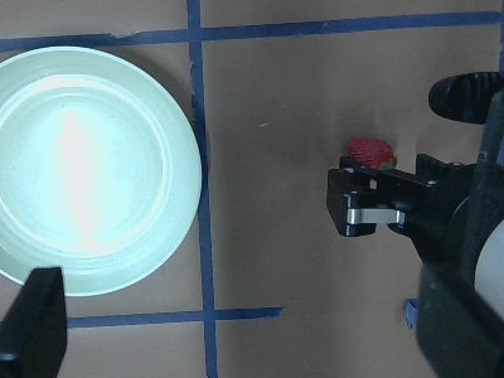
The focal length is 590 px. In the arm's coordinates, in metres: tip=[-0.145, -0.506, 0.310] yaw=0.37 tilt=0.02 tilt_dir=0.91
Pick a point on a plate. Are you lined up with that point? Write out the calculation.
Plate: at (71, 166)
Going straight down, the gripper lands at: (213, 112)
Offset right in the image ≈ -0.112 m
Offset up in the image ≈ -0.041 m
Image right, in the arm's axes = (cos(yaw), sin(yaw)) = (cos(0.37), sin(0.37)) = (0.932, 0.362)
Image up, in the arm's axes = (-sin(yaw), cos(yaw)) = (-0.362, 0.932)
Move = offset right × image right + offset up × image up = -0.112 × (0.932, 0.362) + (-0.041) × (-0.362, 0.932) = (-0.090, -0.079) m
Goal = tip + move = (-0.145, -0.506) + (-0.090, -0.079) = (-0.235, -0.585) m
Distance to move = √((-0.090)² + (-0.079)²) = 0.120 m
Lined up (within 0.02 m)? 0.120 ≥ 0.02, so no
